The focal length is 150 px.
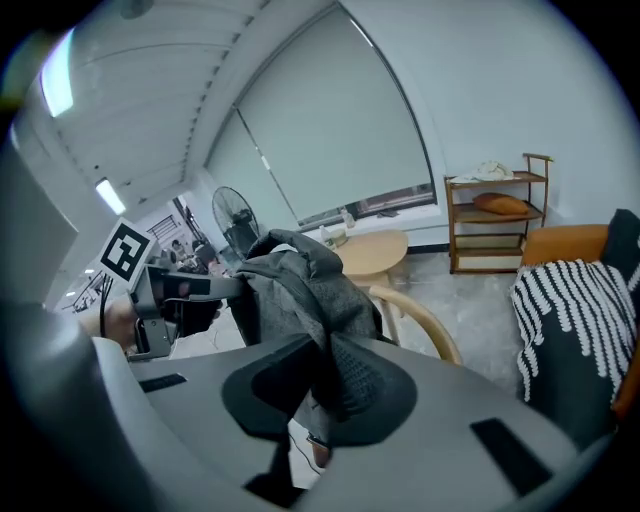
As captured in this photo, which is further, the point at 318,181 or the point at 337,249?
the point at 318,181

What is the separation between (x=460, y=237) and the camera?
114.1cm

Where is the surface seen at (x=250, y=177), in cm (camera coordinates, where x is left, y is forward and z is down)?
(127.3, 245.9, -142.0)

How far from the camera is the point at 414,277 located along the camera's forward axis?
52.35 inches

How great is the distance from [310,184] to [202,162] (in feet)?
10.027

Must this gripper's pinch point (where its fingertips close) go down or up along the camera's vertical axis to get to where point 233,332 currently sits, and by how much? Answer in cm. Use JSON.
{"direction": "down", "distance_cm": 106.6}

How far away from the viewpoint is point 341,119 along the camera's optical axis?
4.244ft

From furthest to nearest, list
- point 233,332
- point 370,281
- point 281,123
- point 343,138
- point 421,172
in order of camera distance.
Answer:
point 233,332, point 281,123, point 343,138, point 421,172, point 370,281

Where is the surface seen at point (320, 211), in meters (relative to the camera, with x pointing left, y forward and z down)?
(-0.002, 2.191, -0.646)

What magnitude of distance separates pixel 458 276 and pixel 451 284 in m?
0.114

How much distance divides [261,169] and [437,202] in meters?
2.537

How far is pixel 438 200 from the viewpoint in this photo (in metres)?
1.180

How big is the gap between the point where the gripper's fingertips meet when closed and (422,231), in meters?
1.682

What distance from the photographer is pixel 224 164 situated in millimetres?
2591

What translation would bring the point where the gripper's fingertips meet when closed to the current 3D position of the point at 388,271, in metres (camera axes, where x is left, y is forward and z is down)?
(-0.399, 0.724, 0.040)

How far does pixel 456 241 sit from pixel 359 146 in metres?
1.381

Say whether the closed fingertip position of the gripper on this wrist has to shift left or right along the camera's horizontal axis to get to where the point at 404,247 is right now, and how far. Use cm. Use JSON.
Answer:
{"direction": "right", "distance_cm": 54.2}

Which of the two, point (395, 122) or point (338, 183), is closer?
point (395, 122)

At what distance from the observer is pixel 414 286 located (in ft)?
4.093

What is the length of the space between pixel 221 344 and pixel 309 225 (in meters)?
2.283

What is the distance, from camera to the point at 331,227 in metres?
2.218

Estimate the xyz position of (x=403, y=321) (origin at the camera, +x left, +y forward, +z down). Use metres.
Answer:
(-0.612, 0.990, 0.488)

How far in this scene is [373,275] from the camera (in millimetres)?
876

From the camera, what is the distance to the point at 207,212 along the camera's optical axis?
12.201 ft

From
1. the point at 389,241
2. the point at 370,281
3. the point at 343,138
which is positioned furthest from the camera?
the point at 343,138

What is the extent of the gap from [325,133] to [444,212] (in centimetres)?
151.0

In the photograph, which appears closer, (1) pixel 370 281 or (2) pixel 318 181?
(1) pixel 370 281
